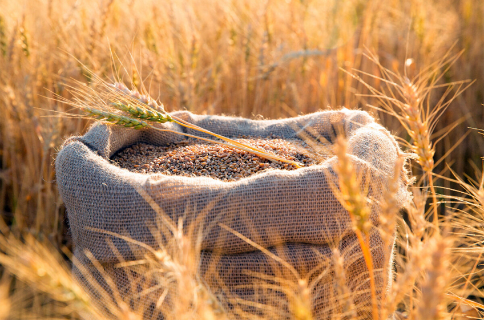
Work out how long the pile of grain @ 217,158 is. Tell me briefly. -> 26.5 cm, roughly.
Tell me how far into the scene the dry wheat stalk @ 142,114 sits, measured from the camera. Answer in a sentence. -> Its depth is about 60.3 cm.
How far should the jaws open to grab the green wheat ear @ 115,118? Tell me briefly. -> About 1.1 cm across.
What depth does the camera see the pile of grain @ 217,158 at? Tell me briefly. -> 64.5 cm or so.
